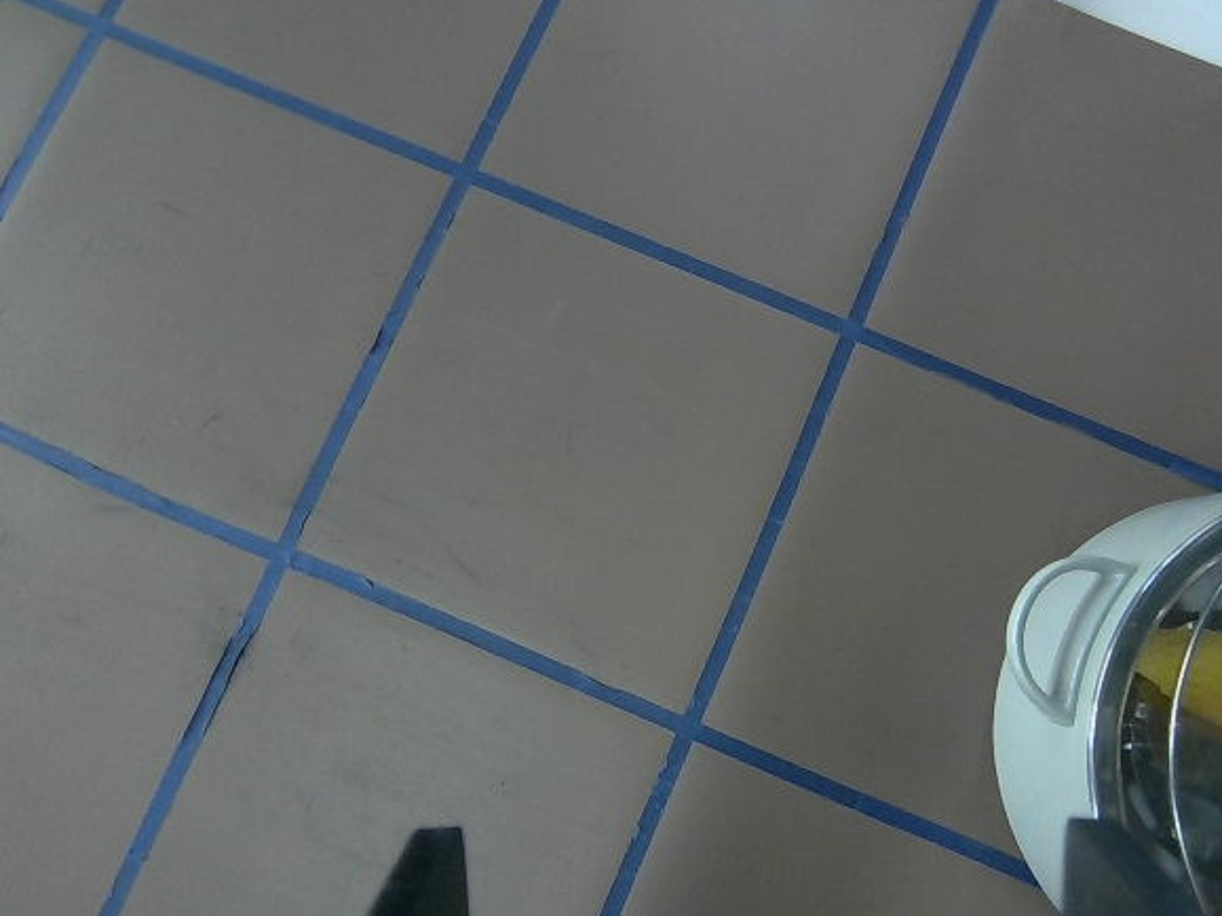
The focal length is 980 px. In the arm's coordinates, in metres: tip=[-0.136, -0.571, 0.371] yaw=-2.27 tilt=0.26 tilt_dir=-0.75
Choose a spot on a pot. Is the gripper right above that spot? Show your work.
Pot: at (1066, 672)
Where the gripper would land: (697, 704)
Error right in the image ≈ 0.156 m
Error up in the image ≈ 0.018 m
Image right, in the arm's axes = (cos(yaw), sin(yaw)) = (cos(-2.27), sin(-2.27)) = (-0.644, -0.765)
Image up, in the arm's axes = (-sin(yaw), cos(yaw)) = (0.765, -0.644)
Move = error right · image right + error up · image up = 0.156 · (-0.644, -0.765) + 0.018 · (0.765, -0.644) = (-0.087, -0.131) m
New position = tip + move = (-0.136, -0.571) + (-0.087, -0.131) = (-0.223, -0.702) m
Distance to move = √((-0.087)² + (-0.131)²) = 0.157 m
Lined up (within 0.02 m)? 0.157 ≥ 0.02, so no
